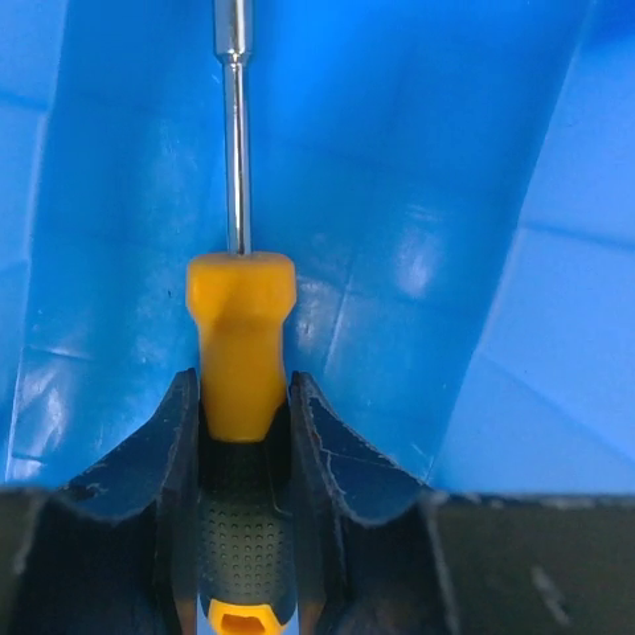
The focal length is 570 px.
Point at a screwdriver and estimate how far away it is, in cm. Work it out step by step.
Pixel: (241, 278)
Edge pixels: (193, 317), (286, 317)
Size in the image = 286 - 193 = 93 px
Physical size ≈ 2.1 cm
Distance = focal length · physical size / size in the image = 570 · 2.1 / 93 = 12.9 cm
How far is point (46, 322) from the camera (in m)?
0.153
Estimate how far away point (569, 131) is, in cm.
14.6
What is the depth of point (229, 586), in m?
0.133
